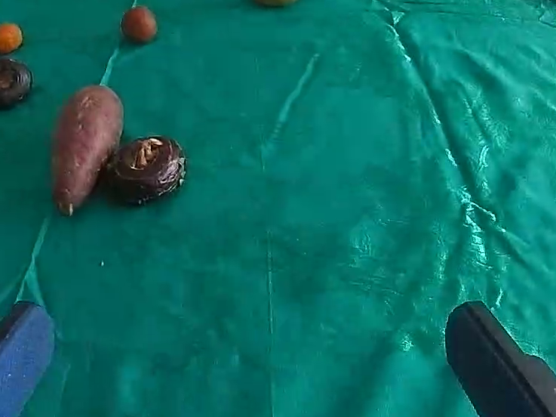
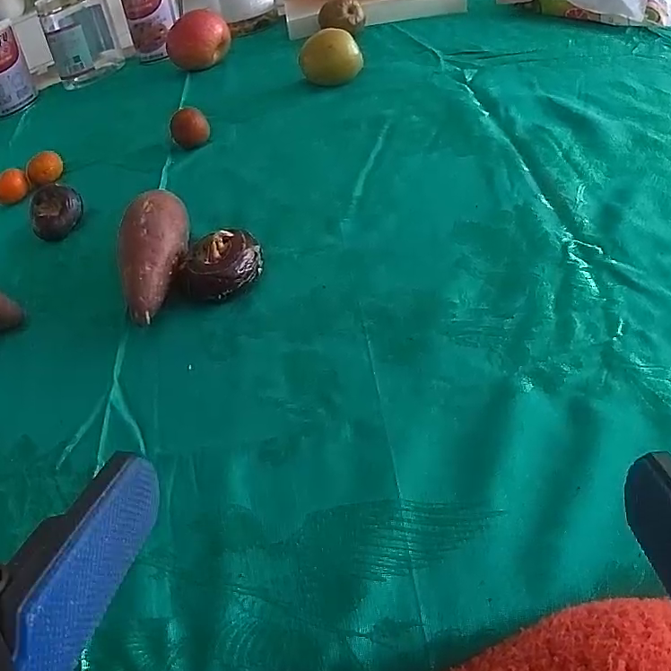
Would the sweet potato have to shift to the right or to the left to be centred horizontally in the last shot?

Right

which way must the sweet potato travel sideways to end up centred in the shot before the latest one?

Right

